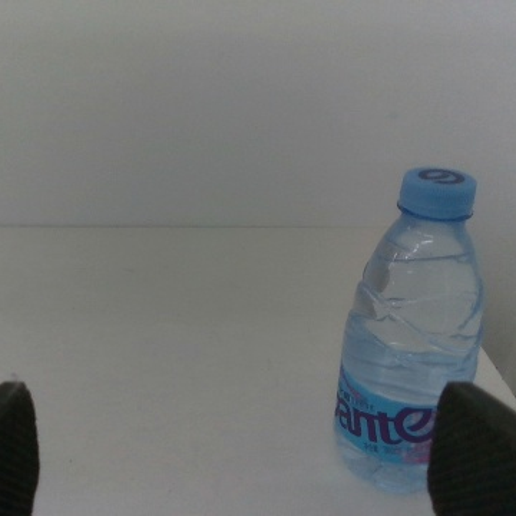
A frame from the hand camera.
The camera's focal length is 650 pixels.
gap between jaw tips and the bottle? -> Close to 19.8 cm.
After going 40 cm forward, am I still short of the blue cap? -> No
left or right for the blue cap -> Right, as far as I can tell.
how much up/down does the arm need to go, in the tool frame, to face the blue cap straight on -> I'd say 0.3 cm up.
